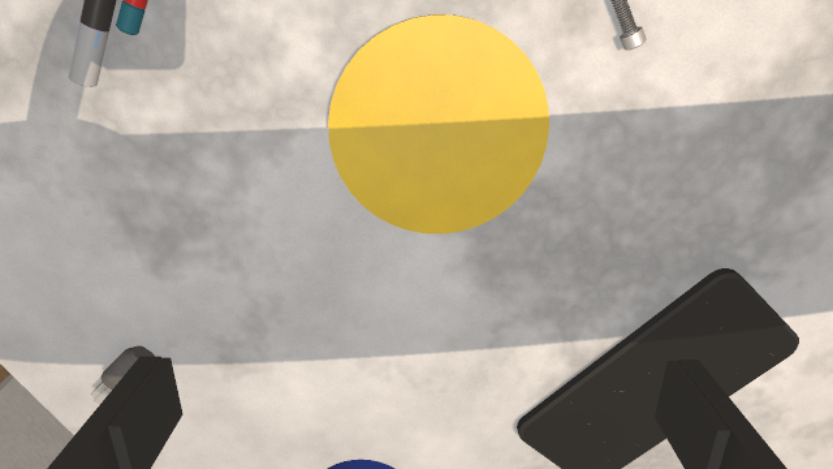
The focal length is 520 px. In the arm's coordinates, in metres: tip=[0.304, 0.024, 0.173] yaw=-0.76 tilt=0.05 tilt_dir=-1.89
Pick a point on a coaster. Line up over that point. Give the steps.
Coaster: pixel (439, 124)
Going straight down, the gripper lands at: (411, 144)
Error right in the image ≈ 0.012 m
Error up in the image ≈ 0.009 m
Image right, in the arm's axes = (cos(yaw), sin(yaw)) = (cos(-0.76), sin(-0.76)) = (0.725, -0.689)
Image up, in the arm's axes = (-sin(yaw), cos(yaw)) = (0.689, 0.725)
Move = error right × image right + error up × image up = 0.012 × (0.725, -0.689) + 0.009 × (0.689, 0.725) = (0.015, -0.002) m
Target = tip + move = (0.304, 0.024) + (0.015, -0.002) = (0.319, 0.022) m
Distance to move = √(0.015² + (-0.002)²) = 0.015 m
Lined up already (within 0.02 m)? 0.015 < 0.02, so yes
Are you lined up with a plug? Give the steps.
Plug: pixel (117, 371)
Going straight down, the gripper lands at: (411, 144)
Error right in the image ≈ -0.158 m
Error up in the image ≈ -0.124 m
Image right, in the arm's axes = (cos(yaw), sin(yaw)) = (cos(-0.76), sin(-0.76)) = (0.725, -0.689)
Image up, in the arm's axes = (-sin(yaw), cos(yaw)) = (0.689, 0.725)
Move = error right × image right + error up × image up = -0.158 × (0.725, -0.689) + (-0.124) × (0.689, 0.725) = (-0.200, 0.019) m
Target = tip + move = (0.304, 0.024) + (-0.200, 0.019) = (0.104, 0.043) m
Distance to move = √((-0.200)² + 0.019²) = 0.201 m
Lined up (within 0.02 m)? 0.201 ≥ 0.02, so no
